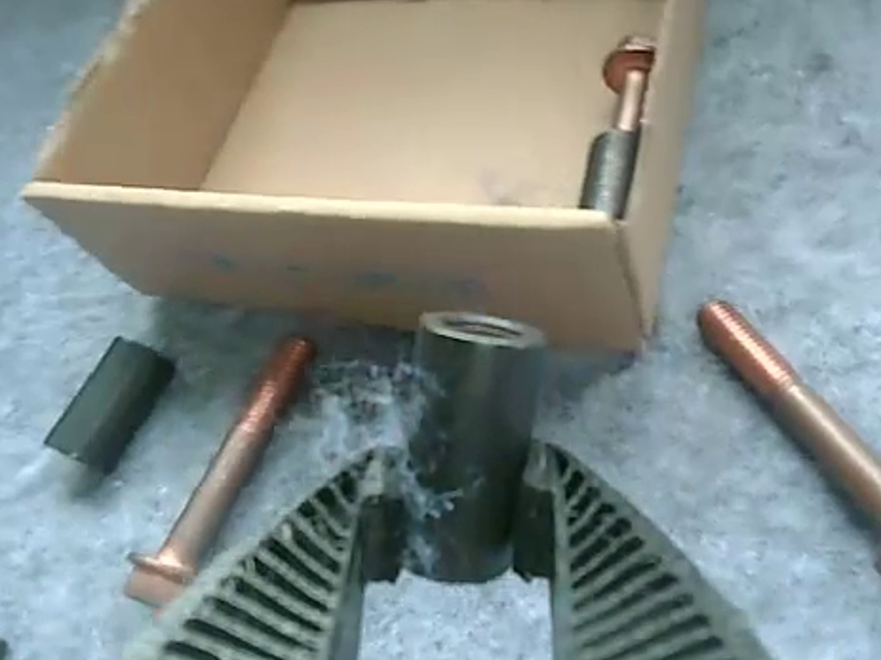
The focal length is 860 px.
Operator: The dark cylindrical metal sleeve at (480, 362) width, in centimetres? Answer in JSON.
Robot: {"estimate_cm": 1.5}
